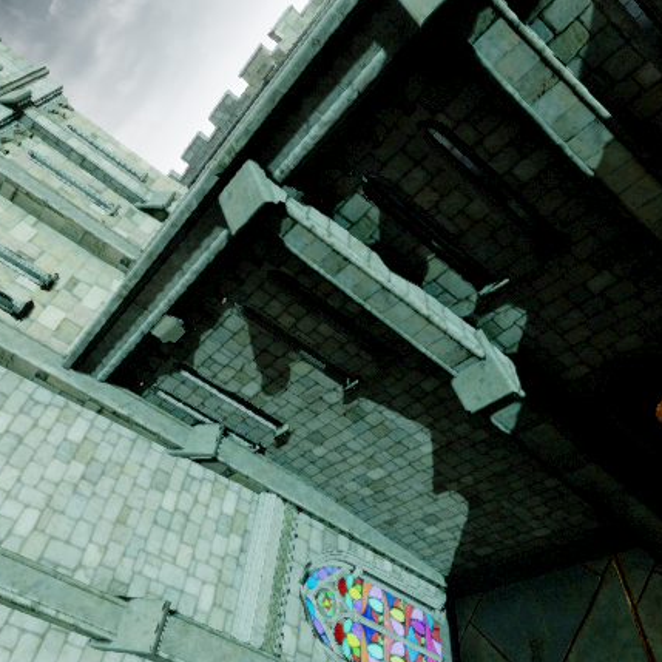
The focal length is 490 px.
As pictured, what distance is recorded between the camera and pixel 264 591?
9.51 meters

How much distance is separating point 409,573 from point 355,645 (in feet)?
6.95

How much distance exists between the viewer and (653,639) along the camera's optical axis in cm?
952

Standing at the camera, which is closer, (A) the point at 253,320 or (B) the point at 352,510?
(A) the point at 253,320

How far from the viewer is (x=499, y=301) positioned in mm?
7563

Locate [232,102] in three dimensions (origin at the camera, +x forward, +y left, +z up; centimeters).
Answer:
(2928, 627, 1448)

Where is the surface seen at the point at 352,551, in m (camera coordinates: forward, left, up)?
(11.57, -0.42, -4.73)

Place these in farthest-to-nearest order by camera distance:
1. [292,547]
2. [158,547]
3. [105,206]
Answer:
[105,206] > [292,547] > [158,547]

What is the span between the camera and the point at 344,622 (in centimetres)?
1111

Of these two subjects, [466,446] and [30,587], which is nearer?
[30,587]

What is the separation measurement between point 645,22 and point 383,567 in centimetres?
1158

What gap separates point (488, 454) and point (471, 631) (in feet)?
16.1

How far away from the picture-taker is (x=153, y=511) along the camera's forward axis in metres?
9.22

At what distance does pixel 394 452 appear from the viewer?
10192 millimetres

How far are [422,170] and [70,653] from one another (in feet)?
27.3

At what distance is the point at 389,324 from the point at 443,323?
774 millimetres

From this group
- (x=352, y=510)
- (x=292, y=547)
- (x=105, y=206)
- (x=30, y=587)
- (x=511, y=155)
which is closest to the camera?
(x=511, y=155)

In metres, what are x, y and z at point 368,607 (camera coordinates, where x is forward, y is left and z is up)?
(11.72, -0.75, -5.91)

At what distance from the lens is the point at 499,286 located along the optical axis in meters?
7.23

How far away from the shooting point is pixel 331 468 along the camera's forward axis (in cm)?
1083

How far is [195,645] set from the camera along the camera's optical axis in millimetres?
8120

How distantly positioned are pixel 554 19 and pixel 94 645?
10080 mm

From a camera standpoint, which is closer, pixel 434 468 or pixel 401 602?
pixel 434 468
